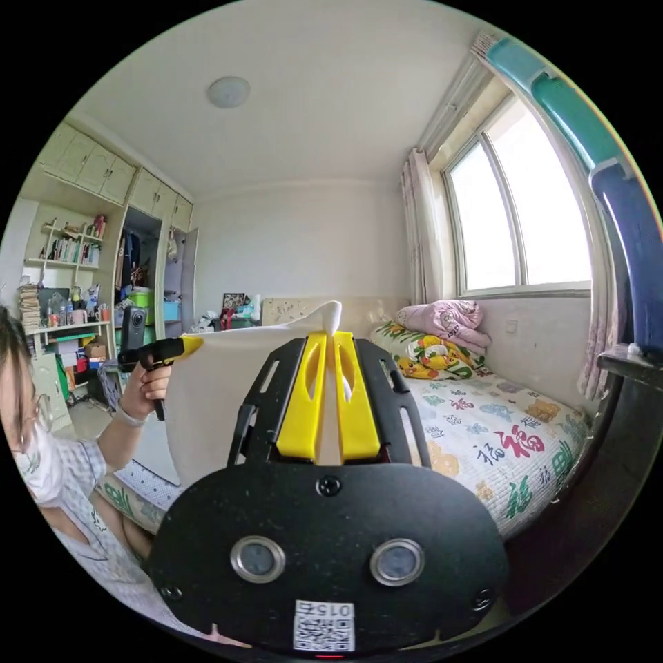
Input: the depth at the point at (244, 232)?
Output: Maybe 2.77m.
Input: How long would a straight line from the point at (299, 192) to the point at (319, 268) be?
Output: That's roughly 1.42m.
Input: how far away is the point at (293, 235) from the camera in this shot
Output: 2.82m from the camera.
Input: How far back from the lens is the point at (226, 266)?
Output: The point at (226, 266) sits about 2.82m away.
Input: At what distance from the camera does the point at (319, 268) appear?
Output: I'd estimate 2.91m.
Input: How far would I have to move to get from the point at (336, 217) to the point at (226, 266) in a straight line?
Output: Approximately 1.97m.
